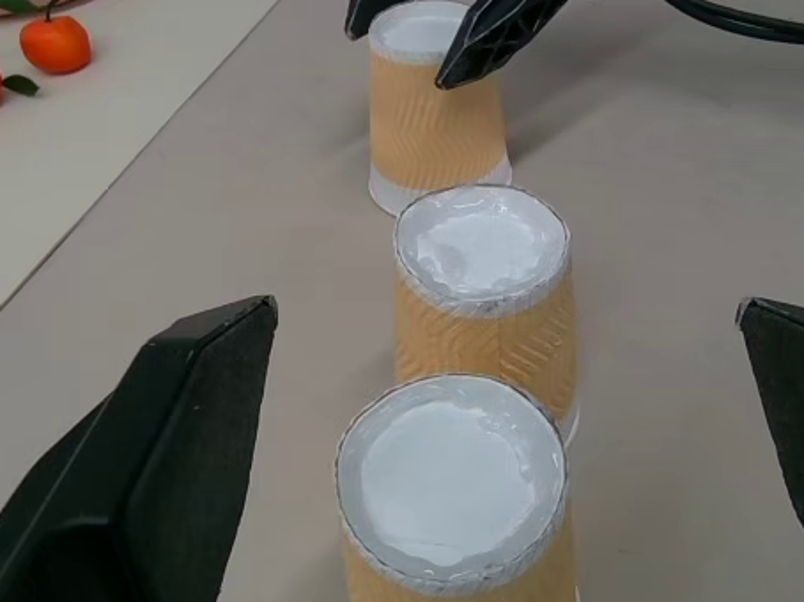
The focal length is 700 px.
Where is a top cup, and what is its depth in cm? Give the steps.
Pixel: (434, 140)
Opposite edges: (370, 112), (499, 95)
Size in the image = √((499 - 370)² + (112 - 95)²) = 130 px
Real size ≈ 5.7 cm
Distance = focal length × real size / size in the image = 700 × 5.7 / 130 = 30.7 cm
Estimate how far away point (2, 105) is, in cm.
43.0
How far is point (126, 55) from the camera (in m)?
0.467
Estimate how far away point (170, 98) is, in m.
0.425
